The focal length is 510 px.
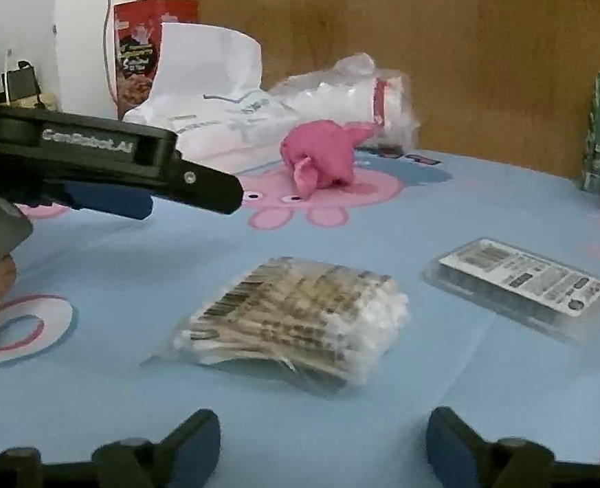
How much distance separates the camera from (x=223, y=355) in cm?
18.1

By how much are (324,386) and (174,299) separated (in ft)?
0.319

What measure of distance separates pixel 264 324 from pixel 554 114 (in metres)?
0.463

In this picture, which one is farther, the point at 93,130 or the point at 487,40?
the point at 487,40

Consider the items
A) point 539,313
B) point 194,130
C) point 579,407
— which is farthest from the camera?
point 194,130

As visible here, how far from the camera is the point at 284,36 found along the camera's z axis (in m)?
0.671

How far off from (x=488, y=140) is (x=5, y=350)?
51.8 cm

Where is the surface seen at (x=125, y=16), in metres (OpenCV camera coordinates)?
(-0.225, -0.298, 0.595)

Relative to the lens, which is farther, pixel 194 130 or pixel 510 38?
pixel 510 38

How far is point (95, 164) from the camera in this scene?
171 millimetres

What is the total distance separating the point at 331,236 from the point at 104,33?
2.383 feet

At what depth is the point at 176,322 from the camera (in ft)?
0.728

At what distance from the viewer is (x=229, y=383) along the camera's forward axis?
0.181 metres

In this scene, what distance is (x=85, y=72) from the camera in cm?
80.7

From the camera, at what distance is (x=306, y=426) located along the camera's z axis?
0.159 metres

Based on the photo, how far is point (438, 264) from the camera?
0.806ft

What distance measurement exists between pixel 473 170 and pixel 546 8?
8.22 inches

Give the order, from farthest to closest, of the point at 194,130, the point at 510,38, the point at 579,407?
the point at 510,38 > the point at 194,130 > the point at 579,407

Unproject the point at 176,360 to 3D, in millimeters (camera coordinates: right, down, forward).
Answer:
(-49, 45, 195)

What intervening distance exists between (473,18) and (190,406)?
51.7cm

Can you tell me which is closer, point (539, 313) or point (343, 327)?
point (343, 327)

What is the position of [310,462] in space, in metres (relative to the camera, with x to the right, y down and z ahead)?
(0.003, 0.065, 0.144)

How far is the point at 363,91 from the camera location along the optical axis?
1.663 feet
